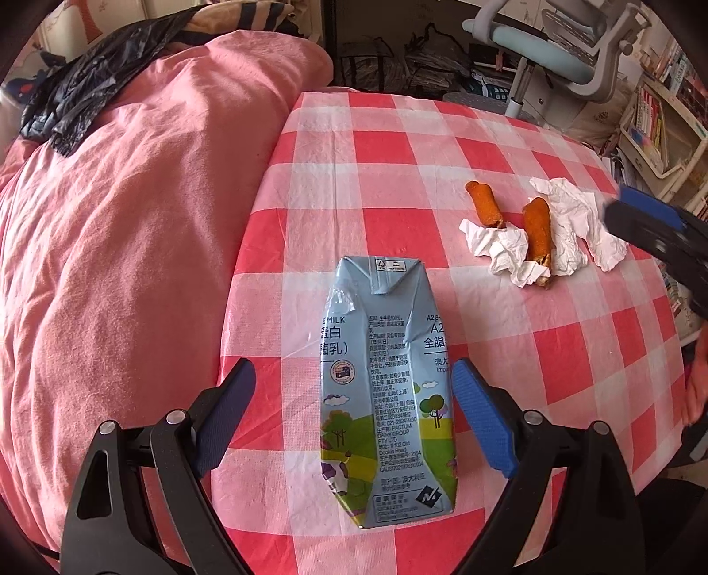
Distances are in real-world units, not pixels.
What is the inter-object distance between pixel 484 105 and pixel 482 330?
1.010 metres

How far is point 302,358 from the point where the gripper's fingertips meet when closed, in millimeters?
34

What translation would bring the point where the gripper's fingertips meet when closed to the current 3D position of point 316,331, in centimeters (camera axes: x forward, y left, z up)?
(2.6, 2.0, 0.9)

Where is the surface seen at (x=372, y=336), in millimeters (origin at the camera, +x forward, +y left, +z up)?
(117, -9, -21)

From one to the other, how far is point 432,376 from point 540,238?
0.150 m

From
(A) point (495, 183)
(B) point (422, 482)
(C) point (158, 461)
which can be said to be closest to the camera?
(C) point (158, 461)

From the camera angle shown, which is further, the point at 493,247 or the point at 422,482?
the point at 493,247

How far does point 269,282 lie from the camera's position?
168mm

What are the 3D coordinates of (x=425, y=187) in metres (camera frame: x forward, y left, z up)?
(0.213, -0.062, 0.084)

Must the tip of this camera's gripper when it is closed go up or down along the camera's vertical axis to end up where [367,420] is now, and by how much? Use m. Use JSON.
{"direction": "down", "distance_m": 0.019}

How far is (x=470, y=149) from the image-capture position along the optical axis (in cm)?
24.3

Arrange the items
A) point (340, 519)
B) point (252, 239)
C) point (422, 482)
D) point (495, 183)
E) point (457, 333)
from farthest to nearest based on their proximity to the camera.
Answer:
point (495, 183)
point (252, 239)
point (457, 333)
point (340, 519)
point (422, 482)

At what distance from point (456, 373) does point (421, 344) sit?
0.021 metres

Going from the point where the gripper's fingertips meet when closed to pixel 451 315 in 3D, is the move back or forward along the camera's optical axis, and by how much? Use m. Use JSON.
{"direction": "forward", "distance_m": 0.035}

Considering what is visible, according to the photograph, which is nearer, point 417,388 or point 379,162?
point 417,388

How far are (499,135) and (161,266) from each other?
0.372 meters

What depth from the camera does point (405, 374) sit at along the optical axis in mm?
112

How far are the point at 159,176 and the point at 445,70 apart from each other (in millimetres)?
1384

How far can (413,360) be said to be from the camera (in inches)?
4.51

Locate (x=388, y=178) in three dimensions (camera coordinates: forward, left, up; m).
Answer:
(0.216, -0.031, 0.092)

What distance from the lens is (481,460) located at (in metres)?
0.123

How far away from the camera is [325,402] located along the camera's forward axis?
0.345 feet

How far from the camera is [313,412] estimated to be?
136 mm

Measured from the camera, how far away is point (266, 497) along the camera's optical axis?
111mm

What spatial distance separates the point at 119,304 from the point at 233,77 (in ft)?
1.055

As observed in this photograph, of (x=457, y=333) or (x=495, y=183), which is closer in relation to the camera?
(x=457, y=333)

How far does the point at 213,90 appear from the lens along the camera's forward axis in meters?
0.223
